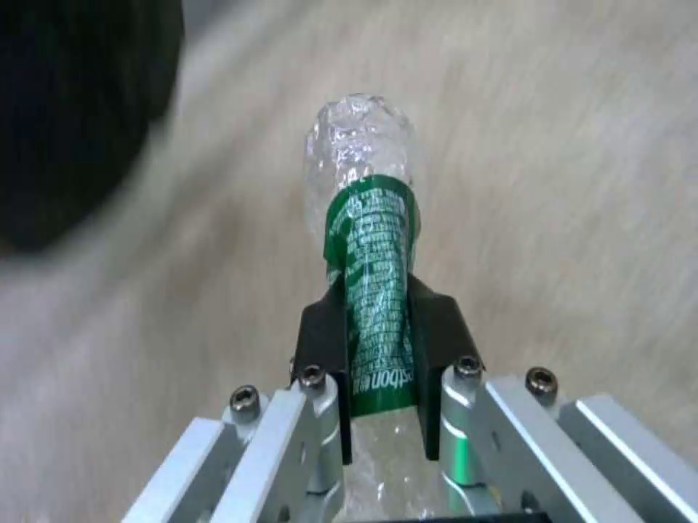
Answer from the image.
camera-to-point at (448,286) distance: 36.7 centimeters
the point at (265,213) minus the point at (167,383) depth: 8.7 centimeters
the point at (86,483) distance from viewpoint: 34.9 centimeters
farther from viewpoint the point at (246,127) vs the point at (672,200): the point at (246,127)
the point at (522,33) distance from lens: 53.1 centimeters
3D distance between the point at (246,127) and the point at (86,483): 39.9 centimeters
